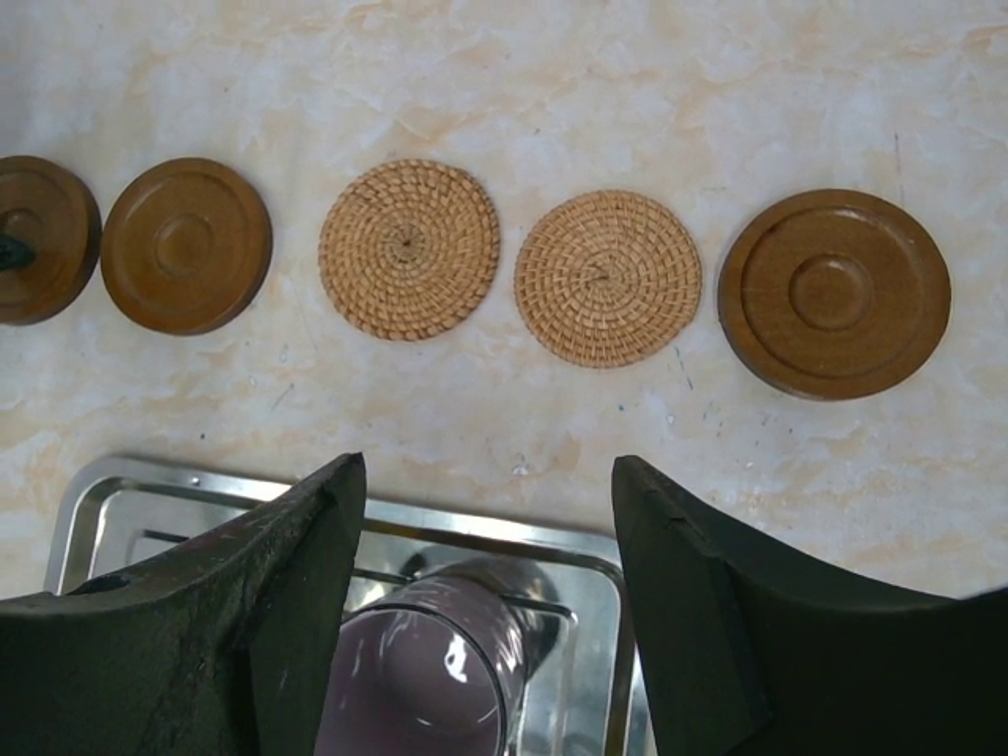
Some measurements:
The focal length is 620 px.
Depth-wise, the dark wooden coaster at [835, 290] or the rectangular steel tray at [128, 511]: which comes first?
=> The dark wooden coaster.
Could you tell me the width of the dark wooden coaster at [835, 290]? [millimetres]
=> 110 mm.
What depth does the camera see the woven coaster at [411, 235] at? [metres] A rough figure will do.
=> 0.35 m.
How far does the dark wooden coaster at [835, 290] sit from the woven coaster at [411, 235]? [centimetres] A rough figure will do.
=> 23 cm.
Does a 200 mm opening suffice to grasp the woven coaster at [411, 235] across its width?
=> Yes.
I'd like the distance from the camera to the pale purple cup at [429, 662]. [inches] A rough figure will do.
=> 13 in.
